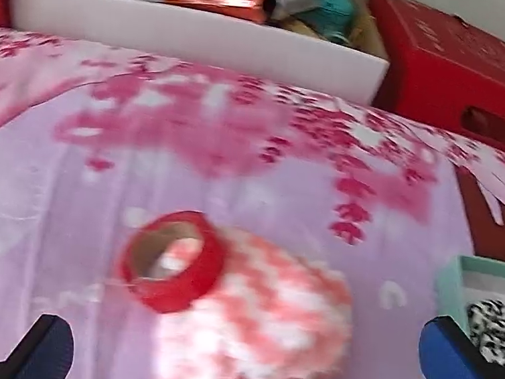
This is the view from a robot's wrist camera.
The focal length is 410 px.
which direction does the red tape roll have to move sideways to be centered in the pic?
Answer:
right
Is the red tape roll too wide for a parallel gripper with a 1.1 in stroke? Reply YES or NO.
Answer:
YES
